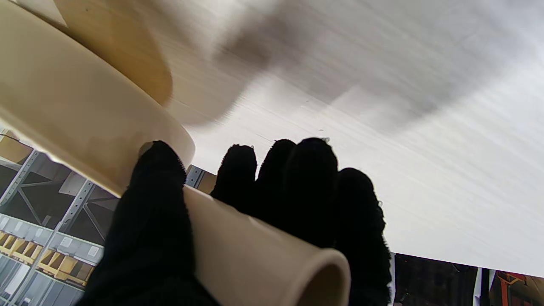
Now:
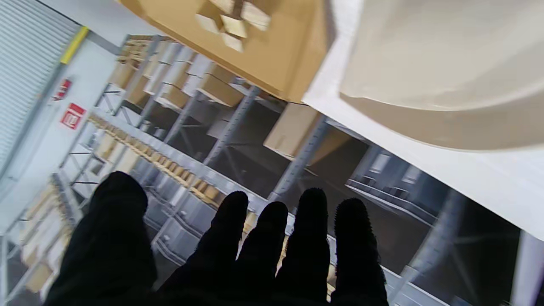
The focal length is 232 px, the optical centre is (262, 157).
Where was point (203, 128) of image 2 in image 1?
[54, 185]
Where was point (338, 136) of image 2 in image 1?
[212, 180]
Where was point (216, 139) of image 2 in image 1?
[73, 197]
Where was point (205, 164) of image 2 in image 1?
[55, 231]
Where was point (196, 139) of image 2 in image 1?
[42, 201]
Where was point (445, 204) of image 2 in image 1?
hidden
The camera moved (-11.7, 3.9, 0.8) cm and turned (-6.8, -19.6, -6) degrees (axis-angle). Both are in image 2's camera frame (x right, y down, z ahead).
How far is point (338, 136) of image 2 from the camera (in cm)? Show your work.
Match in image 1: (212, 180)
Lens distortion: small
Corrected for the turn = (212, 180) rotated by (6.8, 19.6, 6) degrees = (292, 151)
Disparity in x = 292 - 338 = -46 px
Pixels from centre = 292 - 262 = 30 px
Depth = (focal length * move right - pixels from centre * move ahead) / disparity = (232 * (-11.7) - 30 * 0.8) / (-46) = (-2714.4 - 24) / (-46) = -2738.4 / (-46) = 59.5 cm
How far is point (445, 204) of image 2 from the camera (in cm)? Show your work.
Match in image 1: hidden, so can't triangulate
Depth by eye ≈ 52.9 cm
